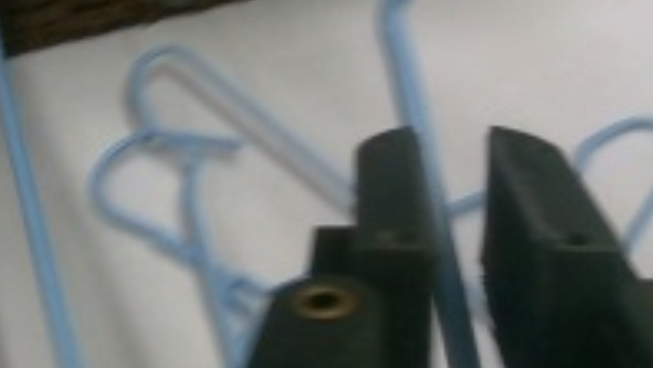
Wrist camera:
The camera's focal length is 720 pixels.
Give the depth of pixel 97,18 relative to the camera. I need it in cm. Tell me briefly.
Looks like 36.2cm.
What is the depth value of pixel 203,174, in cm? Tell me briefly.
31.6cm.
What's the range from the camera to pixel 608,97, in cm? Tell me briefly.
That's 35.4cm.
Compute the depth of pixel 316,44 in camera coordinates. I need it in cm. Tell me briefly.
I'd estimate 37.3cm.
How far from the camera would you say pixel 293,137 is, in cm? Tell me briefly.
The camera is 33.0cm from pixel 293,137.
